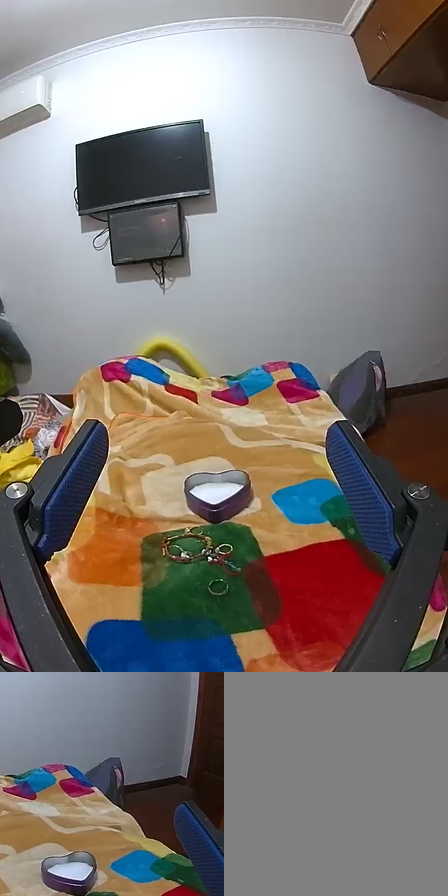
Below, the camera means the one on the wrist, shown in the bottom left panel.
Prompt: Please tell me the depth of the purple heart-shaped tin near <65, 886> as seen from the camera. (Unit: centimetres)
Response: The camera is 41.6 centimetres from the purple heart-shaped tin near <65, 886>.

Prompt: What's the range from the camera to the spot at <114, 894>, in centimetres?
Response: Maybe 41.4 centimetres.

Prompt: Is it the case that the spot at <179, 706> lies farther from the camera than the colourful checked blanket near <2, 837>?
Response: yes

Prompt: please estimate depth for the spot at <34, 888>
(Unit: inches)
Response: I'd say 16.6 inches.

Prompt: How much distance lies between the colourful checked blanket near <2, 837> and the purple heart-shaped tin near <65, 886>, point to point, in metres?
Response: Straight line: 0.195 metres.

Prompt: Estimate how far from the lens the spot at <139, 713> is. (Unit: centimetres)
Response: It's about 202.4 centimetres away.

